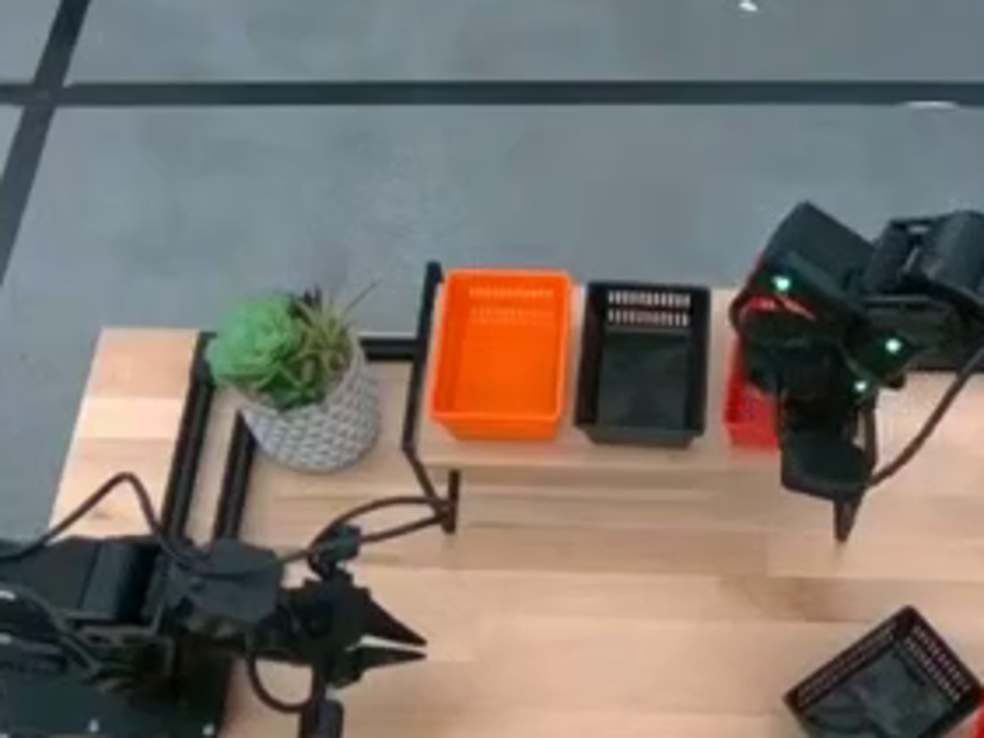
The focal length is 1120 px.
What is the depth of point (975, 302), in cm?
66.4
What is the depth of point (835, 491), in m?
0.810
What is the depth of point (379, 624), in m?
0.929
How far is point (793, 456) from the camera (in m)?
0.810
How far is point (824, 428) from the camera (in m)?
0.826
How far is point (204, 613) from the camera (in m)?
0.789
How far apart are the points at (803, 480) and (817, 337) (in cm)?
10.4
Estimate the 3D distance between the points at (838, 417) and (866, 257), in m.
0.145
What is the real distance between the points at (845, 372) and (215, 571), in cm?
46.3
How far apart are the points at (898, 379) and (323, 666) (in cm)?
50.0
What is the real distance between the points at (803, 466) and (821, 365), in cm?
7.3
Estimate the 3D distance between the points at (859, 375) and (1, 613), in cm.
68.4
